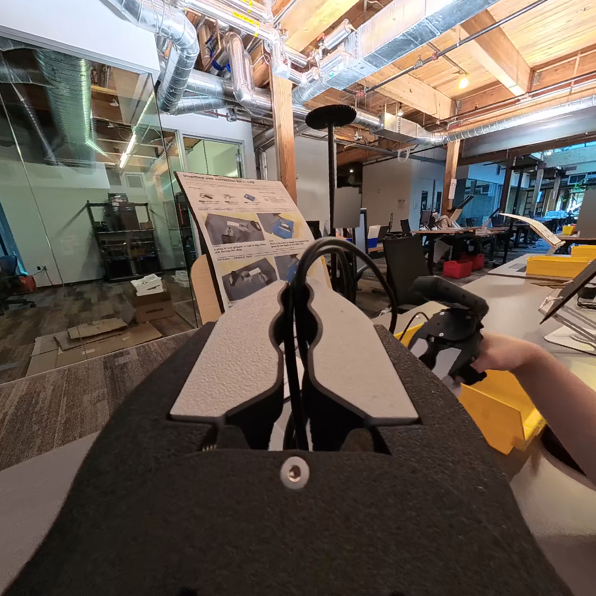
(1) Relative to the camera, is the yellow bin @ (496, 416) farther off than the spot at (138, 109)?
Solution: Nope
(2) Can you tell how far the spot at (43, 134) is from the camera? Tell me briefly.
Solution: The camera is 425 centimetres from the spot at (43, 134).
(3) The spot at (594, 130) — depth? Tell me briefly.
Solution: Approximately 419 centimetres.
(4) depth from camera for the instruction board @ (245, 235)
Tell me briefly.
Solution: That's 55 centimetres.
